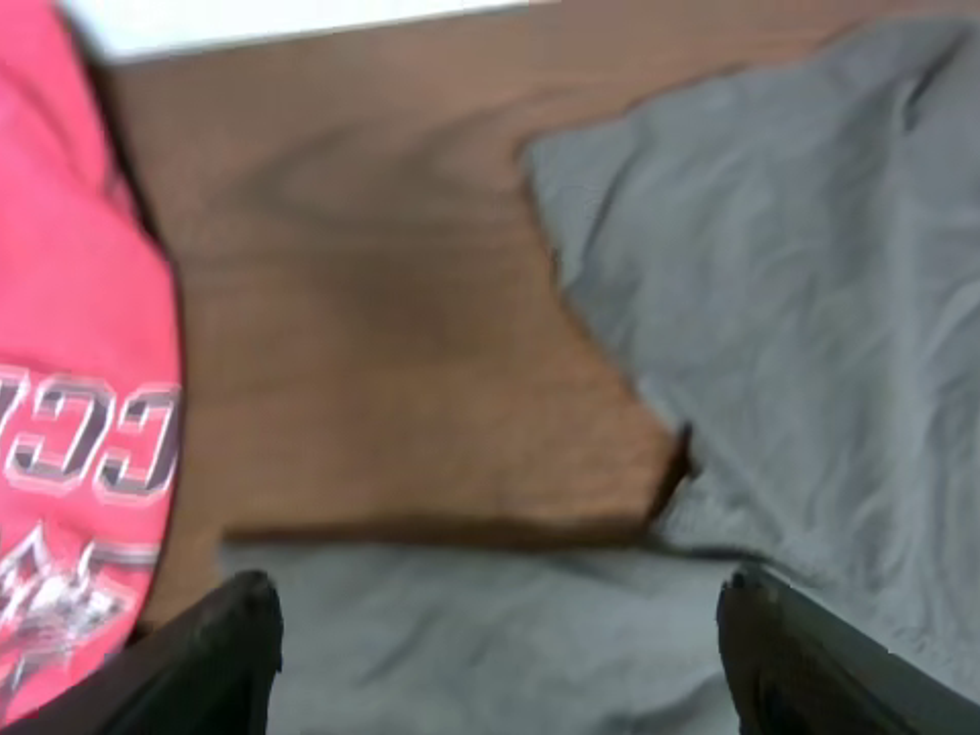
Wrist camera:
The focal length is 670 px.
**Question:** Do we move right or left to line up with the red T-shirt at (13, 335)?
**Answer:** Left.

**Question:** how far forward along the gripper's axis is the red T-shirt relative to the finger tips
Report lengths in centimetres.
**Answer:** Roughly 19.6 cm.

